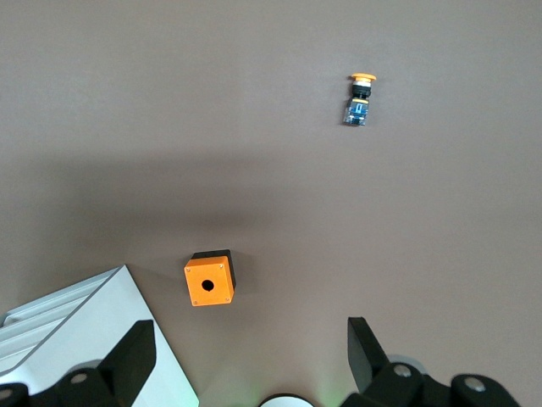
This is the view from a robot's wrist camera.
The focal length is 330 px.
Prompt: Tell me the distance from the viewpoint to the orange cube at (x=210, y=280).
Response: Roughly 57.0 centimeters

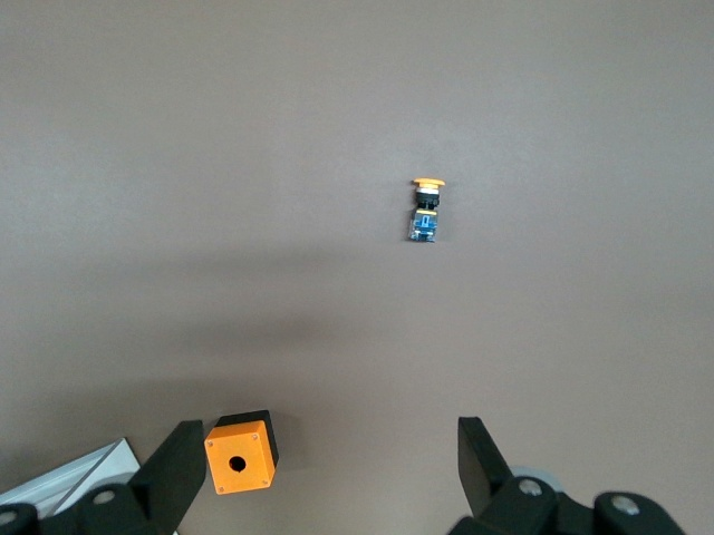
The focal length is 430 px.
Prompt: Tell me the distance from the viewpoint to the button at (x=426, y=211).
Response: Roughly 53.0 centimeters

